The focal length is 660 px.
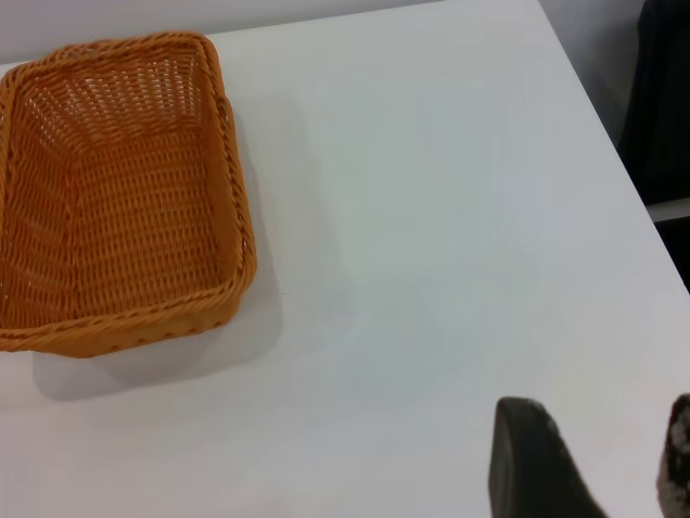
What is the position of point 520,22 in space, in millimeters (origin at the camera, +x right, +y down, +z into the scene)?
(185, -250, 708)

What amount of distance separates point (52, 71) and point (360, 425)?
0.416m

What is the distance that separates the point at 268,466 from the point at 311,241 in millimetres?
193

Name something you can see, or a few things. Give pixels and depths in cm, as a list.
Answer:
- brown basket (117, 194): 60.0 cm

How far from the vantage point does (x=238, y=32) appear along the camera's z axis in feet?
2.378

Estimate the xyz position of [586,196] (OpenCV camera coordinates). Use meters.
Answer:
(0.209, -0.055, 0.578)

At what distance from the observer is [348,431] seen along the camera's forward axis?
1.555 ft

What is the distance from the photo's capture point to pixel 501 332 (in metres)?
0.511

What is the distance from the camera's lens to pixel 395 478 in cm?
45.4

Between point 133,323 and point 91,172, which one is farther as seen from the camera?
point 91,172

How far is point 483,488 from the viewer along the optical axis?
447mm

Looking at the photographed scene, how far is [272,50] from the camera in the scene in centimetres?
70.4

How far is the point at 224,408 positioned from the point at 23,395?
6.10 inches

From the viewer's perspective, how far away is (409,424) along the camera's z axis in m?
0.475

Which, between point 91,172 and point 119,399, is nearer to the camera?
point 119,399

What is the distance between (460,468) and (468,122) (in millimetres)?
329

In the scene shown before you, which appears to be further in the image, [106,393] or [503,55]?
[503,55]

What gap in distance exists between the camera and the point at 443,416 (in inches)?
18.76
